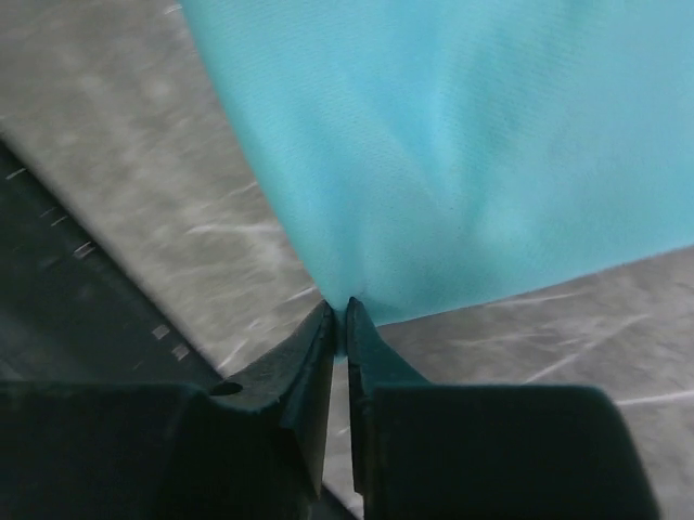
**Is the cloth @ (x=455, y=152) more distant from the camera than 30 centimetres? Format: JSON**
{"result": false}

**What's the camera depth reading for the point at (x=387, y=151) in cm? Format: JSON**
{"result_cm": 13.3}

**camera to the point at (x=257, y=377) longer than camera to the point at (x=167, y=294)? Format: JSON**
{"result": false}

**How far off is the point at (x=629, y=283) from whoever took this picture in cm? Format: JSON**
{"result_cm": 14.8}

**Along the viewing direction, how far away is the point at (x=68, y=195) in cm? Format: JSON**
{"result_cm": 14.8}

